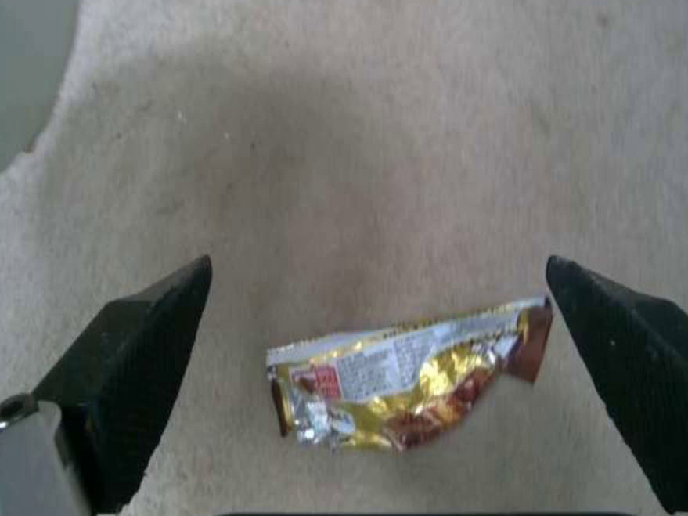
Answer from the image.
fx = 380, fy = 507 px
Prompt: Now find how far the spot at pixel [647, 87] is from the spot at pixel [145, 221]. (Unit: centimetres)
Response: 48.6 centimetres

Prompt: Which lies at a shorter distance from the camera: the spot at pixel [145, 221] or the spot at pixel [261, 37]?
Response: the spot at pixel [145, 221]

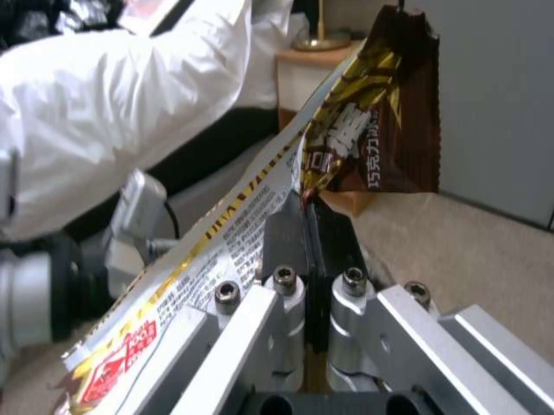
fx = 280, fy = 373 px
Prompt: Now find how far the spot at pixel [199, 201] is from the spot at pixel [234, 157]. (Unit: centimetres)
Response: 20.9 centimetres

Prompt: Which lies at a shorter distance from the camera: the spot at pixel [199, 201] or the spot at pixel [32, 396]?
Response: the spot at pixel [32, 396]

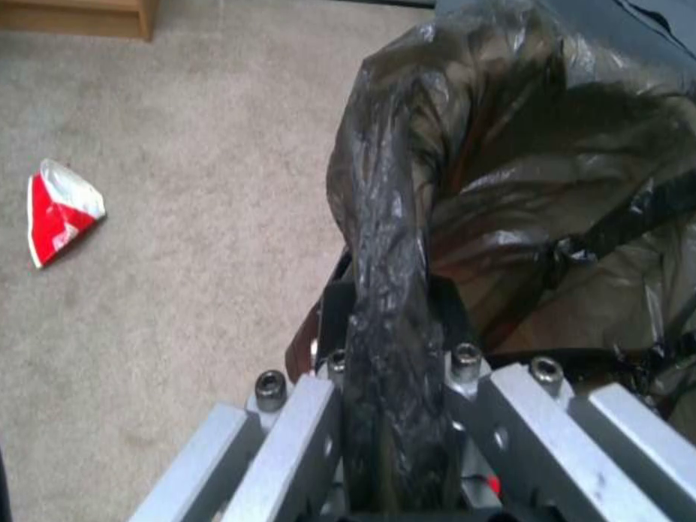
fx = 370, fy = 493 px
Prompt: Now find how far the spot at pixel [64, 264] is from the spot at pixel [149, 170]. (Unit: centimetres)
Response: 22.0 centimetres

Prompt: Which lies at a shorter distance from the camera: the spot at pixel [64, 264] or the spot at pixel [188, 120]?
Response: the spot at pixel [64, 264]

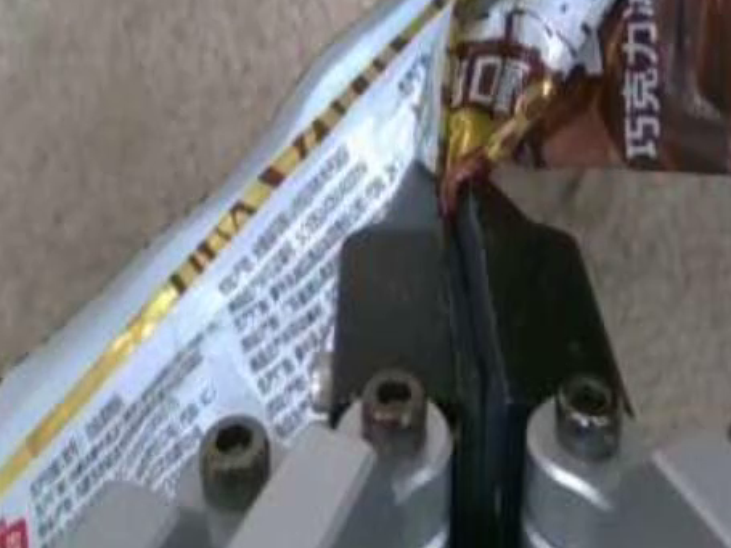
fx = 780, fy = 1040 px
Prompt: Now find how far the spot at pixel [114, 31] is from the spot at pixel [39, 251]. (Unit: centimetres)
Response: 3.8 centimetres

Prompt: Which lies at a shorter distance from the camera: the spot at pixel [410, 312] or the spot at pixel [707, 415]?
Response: the spot at pixel [410, 312]

